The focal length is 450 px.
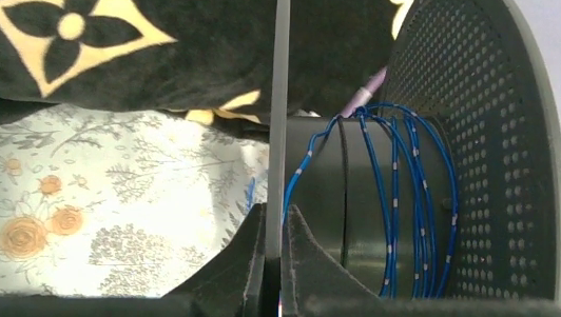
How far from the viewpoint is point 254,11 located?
422 millimetres

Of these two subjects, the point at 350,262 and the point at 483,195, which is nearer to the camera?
the point at 483,195

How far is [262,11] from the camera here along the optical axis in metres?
0.425

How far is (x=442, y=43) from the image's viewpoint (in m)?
0.167

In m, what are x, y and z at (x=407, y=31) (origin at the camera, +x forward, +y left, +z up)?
(0.205, -0.058, 0.058)

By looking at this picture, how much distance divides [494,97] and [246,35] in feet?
1.093

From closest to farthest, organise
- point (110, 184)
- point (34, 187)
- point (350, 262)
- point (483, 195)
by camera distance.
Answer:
1. point (483, 195)
2. point (350, 262)
3. point (34, 187)
4. point (110, 184)

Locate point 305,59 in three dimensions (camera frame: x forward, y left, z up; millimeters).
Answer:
(476, -26, 104)

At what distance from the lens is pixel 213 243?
1.726 ft

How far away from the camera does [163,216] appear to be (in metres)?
0.504

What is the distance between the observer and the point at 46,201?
1.445ft

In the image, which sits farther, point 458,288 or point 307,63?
point 307,63

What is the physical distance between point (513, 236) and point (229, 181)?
46.8 centimetres

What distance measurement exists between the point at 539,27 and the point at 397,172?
81.8cm

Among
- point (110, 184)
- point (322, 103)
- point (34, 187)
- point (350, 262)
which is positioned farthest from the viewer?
point (322, 103)

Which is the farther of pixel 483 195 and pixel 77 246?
pixel 77 246

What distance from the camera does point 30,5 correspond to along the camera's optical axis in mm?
368

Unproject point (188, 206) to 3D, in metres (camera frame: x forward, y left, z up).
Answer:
(0.524, 0.106, -0.056)

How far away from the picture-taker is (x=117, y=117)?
1.669ft

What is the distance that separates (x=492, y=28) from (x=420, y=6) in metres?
0.066

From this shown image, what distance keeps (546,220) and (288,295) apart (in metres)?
0.066

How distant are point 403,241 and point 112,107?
0.376 metres

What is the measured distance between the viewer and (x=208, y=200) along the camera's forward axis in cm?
54.2
